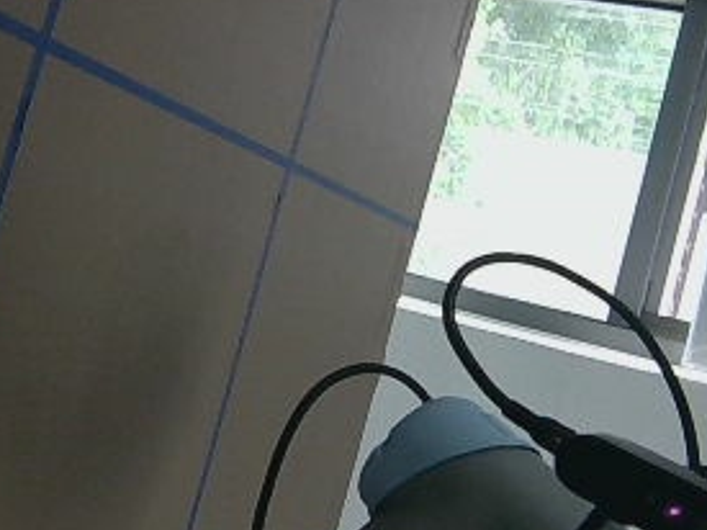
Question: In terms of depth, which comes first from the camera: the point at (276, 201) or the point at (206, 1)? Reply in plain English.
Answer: The point at (206, 1), I think.

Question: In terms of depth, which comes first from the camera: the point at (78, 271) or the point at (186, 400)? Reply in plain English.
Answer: The point at (78, 271), I think.

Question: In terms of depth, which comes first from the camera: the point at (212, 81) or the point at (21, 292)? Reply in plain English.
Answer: The point at (21, 292), I think.

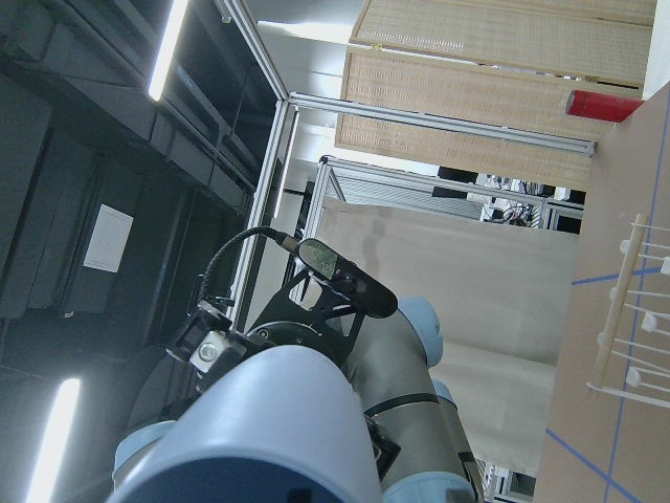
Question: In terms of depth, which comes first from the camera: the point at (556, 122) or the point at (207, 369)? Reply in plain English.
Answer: The point at (207, 369), I think.

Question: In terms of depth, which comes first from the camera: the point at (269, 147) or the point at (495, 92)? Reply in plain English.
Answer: The point at (269, 147), I think.

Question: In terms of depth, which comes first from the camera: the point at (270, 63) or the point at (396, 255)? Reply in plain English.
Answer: The point at (270, 63), I think.

